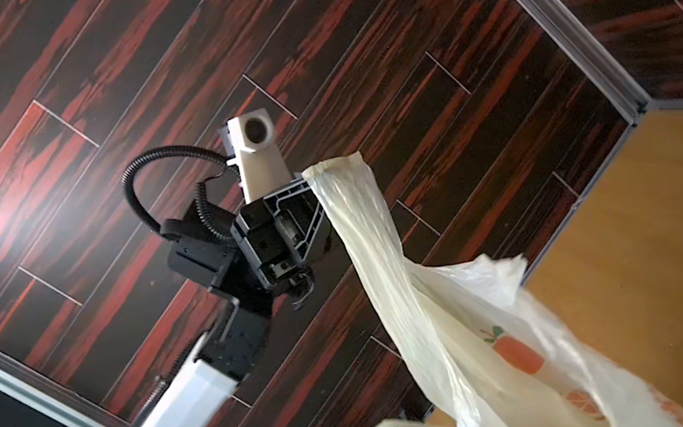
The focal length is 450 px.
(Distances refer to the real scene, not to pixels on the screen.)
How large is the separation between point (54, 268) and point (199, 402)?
0.478 meters

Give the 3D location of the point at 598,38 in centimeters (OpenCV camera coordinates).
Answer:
(46.9, -29.9, 77.5)

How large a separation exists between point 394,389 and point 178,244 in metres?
0.603

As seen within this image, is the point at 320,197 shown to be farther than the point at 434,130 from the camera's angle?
No

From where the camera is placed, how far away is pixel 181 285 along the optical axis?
82.8 cm

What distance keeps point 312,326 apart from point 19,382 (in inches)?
18.86

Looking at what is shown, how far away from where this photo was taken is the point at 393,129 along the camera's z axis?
0.813 m

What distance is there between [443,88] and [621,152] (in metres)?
0.339

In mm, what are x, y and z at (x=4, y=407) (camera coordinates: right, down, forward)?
(-623, 337, 919)

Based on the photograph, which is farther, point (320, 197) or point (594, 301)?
point (594, 301)

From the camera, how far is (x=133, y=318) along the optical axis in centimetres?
83.0

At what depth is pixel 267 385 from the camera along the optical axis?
0.879 m

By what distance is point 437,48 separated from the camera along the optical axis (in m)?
0.794

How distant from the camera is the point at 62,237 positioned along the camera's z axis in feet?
2.602

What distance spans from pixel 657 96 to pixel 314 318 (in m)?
0.749

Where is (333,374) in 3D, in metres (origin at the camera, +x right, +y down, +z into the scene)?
(-0.010, 0.290, 0.888)

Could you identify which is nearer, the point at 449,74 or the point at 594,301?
the point at 594,301

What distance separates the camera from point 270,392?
2.894 ft

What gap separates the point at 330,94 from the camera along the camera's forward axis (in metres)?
0.790

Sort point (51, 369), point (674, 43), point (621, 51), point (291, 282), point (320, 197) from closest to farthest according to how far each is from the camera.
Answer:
point (320, 197)
point (291, 282)
point (674, 43)
point (621, 51)
point (51, 369)

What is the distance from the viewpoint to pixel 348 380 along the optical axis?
35.19 inches

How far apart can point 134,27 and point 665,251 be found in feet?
2.789

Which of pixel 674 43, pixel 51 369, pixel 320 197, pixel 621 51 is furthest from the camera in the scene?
pixel 51 369
